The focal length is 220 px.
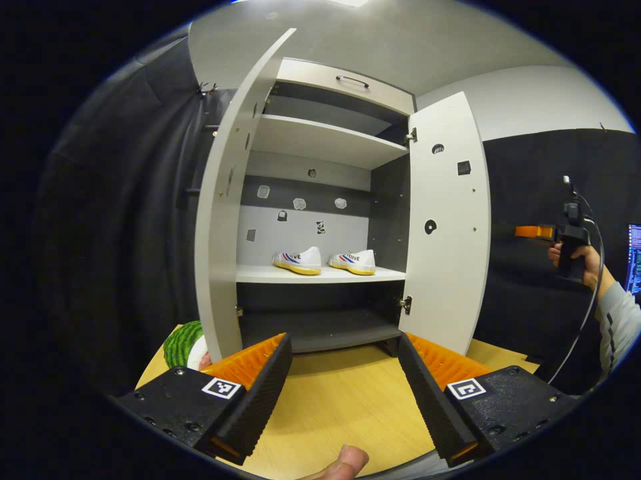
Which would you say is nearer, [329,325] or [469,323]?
[469,323]

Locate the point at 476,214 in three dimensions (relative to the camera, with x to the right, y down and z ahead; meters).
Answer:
(0.305, -0.059, 0.336)

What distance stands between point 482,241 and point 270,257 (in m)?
0.631

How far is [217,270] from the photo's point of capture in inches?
8.68

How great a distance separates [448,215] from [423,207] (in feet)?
0.293

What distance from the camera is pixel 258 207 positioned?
0.693m

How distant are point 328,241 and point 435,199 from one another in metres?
0.420

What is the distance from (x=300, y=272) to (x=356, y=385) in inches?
14.37

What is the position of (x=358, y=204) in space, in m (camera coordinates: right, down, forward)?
(0.140, -0.154, 0.785)

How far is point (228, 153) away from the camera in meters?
0.198

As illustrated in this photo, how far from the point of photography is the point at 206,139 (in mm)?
816

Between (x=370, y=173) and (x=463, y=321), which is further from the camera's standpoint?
(x=370, y=173)

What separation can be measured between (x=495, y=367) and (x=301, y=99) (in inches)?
46.56

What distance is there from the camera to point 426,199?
0.481 metres

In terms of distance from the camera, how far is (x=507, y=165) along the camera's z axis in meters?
0.737

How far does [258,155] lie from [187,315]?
2.810 ft

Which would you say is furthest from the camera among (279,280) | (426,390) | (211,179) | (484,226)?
(279,280)

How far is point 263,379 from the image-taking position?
0.085m

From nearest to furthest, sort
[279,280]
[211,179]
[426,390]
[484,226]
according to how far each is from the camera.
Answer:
[426,390] < [211,179] < [484,226] < [279,280]

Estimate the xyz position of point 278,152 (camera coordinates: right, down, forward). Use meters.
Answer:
(-0.155, -0.349, 0.686)

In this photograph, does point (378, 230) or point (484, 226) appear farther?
point (378, 230)

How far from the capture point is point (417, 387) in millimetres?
81

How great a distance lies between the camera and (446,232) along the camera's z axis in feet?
1.355
